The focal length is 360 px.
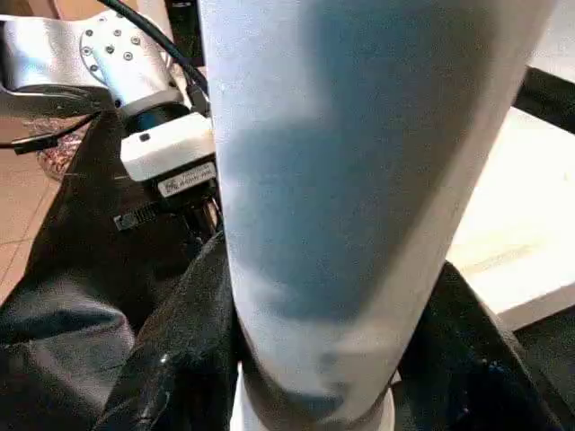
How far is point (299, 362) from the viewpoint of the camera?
2.77 inches

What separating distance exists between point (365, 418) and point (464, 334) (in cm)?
3.9

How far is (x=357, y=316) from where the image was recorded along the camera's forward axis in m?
0.063

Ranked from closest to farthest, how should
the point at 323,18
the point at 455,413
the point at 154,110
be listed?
the point at 323,18, the point at 455,413, the point at 154,110

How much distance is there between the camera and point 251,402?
0.085 m

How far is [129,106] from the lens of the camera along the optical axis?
230 millimetres

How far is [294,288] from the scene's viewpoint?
0.061 metres

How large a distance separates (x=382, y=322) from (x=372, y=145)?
0.036 meters

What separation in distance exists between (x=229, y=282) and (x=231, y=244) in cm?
1.1

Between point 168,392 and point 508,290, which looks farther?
point 508,290

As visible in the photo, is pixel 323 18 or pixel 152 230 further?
pixel 152 230

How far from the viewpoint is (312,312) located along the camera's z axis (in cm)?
6.3

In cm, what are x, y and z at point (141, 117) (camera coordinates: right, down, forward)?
(-9.7, -6.7, 23.1)

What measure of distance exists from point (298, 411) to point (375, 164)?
0.061 meters

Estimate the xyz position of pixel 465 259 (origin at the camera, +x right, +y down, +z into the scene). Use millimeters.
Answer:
(128, 29, 253)

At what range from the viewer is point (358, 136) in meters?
0.045

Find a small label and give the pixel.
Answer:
[187, 185]

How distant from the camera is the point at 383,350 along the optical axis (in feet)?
0.232
